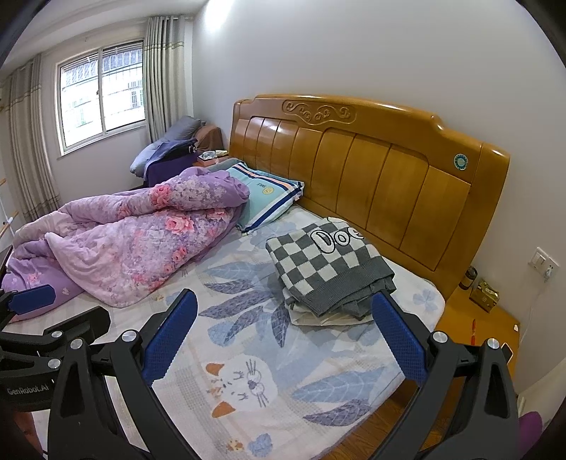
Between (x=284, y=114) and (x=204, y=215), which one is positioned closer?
(x=204, y=215)

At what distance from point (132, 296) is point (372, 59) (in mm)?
1369

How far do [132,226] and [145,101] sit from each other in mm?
2374

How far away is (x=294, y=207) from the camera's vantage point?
1163 mm

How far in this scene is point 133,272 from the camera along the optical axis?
0.663 metres

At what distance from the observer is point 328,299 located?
1.884ft

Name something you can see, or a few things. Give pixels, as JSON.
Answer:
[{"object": "wooden nightstand", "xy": [478, 326]}, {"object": "window", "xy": [103, 99]}]

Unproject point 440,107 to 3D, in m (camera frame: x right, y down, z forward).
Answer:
(0.589, -0.461, 0.556)

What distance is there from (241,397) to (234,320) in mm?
254

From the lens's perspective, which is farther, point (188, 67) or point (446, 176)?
point (188, 67)

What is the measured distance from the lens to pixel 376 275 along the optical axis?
0.599 meters

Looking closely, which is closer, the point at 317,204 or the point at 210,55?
the point at 317,204

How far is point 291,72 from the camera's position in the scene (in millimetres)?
1063

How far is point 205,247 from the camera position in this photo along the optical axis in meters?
0.841

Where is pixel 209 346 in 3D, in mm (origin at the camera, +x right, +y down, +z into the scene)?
(-213, 337, 544)

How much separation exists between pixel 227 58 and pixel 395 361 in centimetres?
237.5

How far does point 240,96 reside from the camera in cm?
155.7

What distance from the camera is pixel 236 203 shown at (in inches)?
36.78
